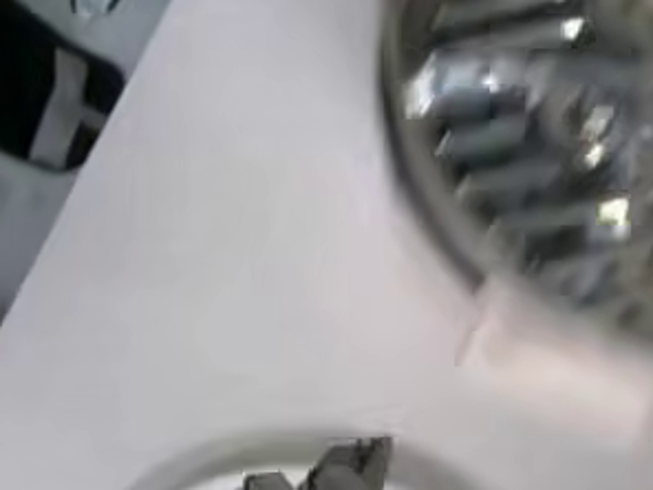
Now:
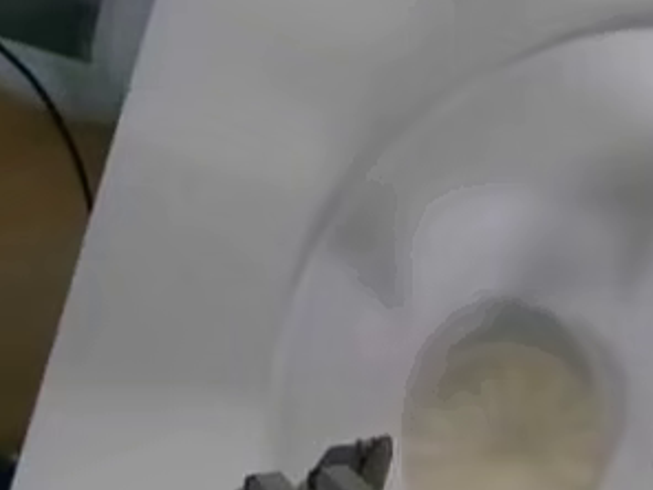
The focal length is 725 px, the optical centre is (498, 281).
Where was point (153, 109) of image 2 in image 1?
out of view
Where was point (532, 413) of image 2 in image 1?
out of view
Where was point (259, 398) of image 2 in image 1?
out of view
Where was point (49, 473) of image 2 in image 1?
out of view
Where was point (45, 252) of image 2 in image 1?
out of view
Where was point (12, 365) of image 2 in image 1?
out of view
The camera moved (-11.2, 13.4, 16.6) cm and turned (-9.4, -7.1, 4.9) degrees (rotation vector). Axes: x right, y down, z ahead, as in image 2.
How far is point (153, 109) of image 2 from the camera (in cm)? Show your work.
In image 1: out of view, so can't triangulate
Depth by eye: about 30.3 cm
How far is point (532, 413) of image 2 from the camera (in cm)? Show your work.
In image 1: out of view, so can't triangulate
Depth by eye: about 29.9 cm
